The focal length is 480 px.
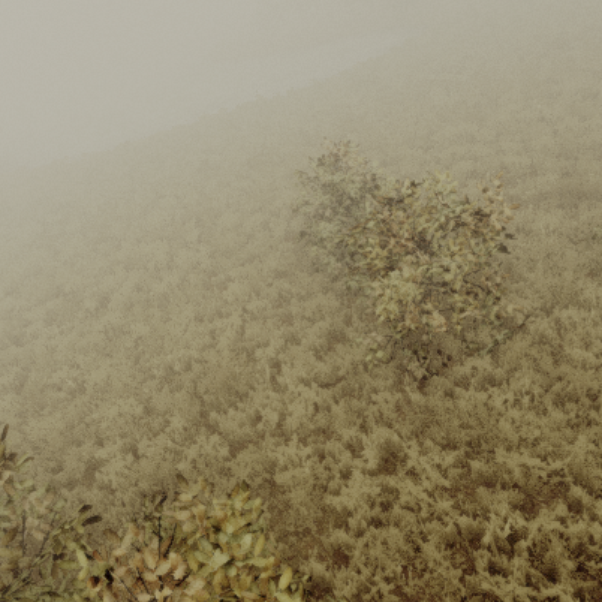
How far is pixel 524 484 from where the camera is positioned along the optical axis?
5783mm

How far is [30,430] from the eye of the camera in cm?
776

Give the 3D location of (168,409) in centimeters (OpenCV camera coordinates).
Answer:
(-217, 172, 773)

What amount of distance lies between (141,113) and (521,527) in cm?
3287

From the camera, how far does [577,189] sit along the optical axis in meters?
9.83

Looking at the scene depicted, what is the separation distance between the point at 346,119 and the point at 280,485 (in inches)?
533

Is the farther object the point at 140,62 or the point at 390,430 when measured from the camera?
the point at 140,62

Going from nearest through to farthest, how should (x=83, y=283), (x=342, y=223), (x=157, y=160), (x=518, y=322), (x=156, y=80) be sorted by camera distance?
(x=518, y=322) → (x=342, y=223) → (x=83, y=283) → (x=157, y=160) → (x=156, y=80)

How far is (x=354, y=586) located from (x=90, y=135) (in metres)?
31.1

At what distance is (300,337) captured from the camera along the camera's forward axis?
822 centimetres

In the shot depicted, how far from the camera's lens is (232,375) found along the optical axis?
298 inches

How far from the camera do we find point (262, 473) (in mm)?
6239

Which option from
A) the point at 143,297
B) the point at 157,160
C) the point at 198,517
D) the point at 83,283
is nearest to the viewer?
the point at 198,517

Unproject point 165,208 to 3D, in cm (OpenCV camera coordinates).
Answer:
(-423, -288, 1424)

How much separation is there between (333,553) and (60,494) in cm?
410

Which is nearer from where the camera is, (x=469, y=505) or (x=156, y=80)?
(x=469, y=505)

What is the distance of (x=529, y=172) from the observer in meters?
11.7

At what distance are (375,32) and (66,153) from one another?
889 inches

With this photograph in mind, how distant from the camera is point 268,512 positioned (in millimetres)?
5860

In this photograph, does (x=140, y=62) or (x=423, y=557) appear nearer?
(x=423, y=557)

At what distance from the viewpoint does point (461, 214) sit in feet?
21.2

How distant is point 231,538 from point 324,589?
8.82 feet
